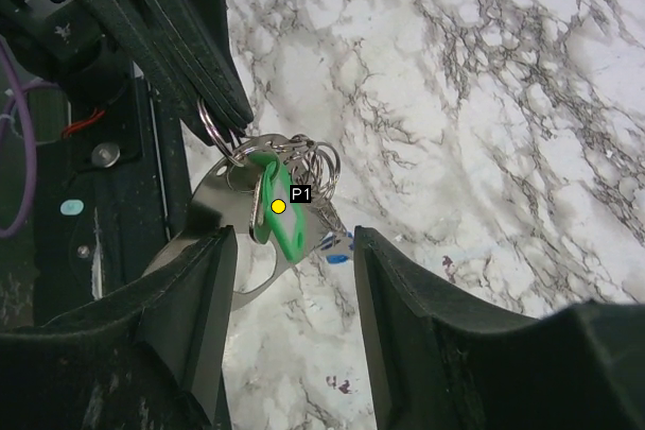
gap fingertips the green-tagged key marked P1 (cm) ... 1.8
